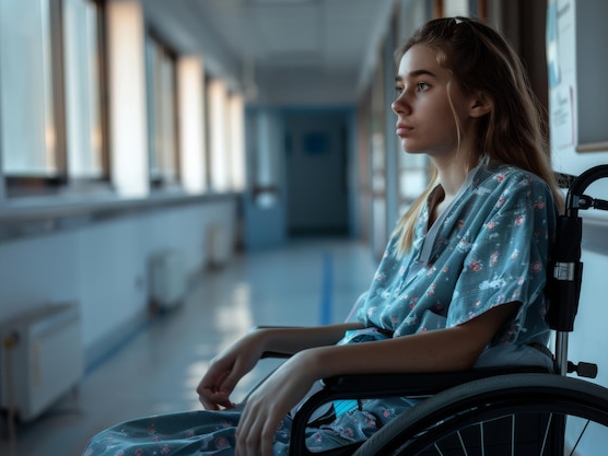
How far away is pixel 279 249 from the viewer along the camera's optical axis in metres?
11.1

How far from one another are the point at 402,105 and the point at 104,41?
4586 millimetres

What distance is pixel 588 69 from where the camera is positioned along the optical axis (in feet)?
6.33

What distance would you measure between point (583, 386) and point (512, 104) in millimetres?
532

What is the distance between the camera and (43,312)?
327 cm

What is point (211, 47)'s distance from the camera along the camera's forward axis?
842 cm

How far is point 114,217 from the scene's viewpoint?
4.63 meters

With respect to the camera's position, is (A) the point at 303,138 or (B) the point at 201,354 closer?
(B) the point at 201,354

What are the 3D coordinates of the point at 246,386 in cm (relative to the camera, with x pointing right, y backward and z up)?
(-28, -331, -76)

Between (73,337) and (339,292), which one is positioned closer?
(73,337)

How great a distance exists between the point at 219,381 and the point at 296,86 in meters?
11.4

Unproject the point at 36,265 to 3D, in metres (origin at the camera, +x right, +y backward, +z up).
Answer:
(-1.31, -3.38, -0.18)

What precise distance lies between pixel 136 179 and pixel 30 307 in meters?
2.32

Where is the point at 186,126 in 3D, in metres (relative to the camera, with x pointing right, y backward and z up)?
(-1.44, -8.45, 1.24)

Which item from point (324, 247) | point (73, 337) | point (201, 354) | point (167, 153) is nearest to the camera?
point (73, 337)

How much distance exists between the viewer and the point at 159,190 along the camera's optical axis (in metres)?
6.66

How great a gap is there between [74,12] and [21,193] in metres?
1.76

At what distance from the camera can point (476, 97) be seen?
1279 millimetres

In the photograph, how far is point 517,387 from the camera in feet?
3.27

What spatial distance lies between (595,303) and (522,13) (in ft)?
3.57

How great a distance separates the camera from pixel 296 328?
1.40 meters

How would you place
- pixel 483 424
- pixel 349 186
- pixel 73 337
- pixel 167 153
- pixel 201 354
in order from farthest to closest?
pixel 349 186, pixel 167 153, pixel 201 354, pixel 73 337, pixel 483 424
